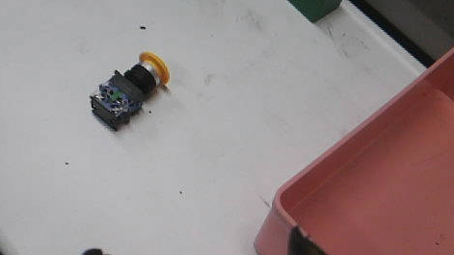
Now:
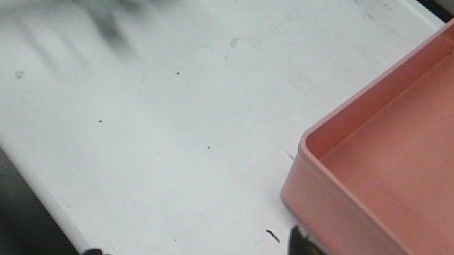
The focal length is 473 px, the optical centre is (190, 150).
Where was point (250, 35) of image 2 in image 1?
[225, 71]
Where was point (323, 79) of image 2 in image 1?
[299, 119]
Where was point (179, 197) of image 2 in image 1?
[148, 247]
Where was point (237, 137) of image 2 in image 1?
[210, 181]
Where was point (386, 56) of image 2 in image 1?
[362, 96]
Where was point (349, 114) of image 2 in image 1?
[325, 165]
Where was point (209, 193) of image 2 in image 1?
[180, 243]
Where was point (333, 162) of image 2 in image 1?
[309, 208]
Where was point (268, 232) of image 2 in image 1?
out of view
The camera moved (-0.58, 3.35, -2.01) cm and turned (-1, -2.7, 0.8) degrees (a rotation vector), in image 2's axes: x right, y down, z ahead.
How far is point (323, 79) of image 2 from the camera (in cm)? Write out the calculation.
In image 1: (299, 119)
Lens distortion: small
Corrected for the turn = (299, 119) rotated by (1, 2.7, -0.8) degrees = (322, 109)
Parallax in y = 109 − 79 = 30 px
Pixels from centre = 109 − 150 = -41 px
Depth = (focal length × move down − pixels from centre × move ahead) / parallax = (473 × 3.35 − (-41) × (-2.01)) / 30 = (1584.55 − 82.41) / 30 = 1502.14 / 30 = 50.1 cm
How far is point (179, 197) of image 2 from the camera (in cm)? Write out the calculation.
In image 1: (148, 247)
Lens distortion: small
Corrected for the turn = (148, 247) rotated by (1, 2.7, -0.8) degrees = (172, 239)
Parallax in y = 239 − 197 = 42 px
Pixels from centre = 239 − 150 = 89 px
Depth = (focal length × move down − pixels from centre × move ahead) / parallax = (473 × 3.35 − 89 × (-2.01)) / 42 = (1584.55 − (-178.89)) / 42 = 1763.44 / 42 = 42.0 cm
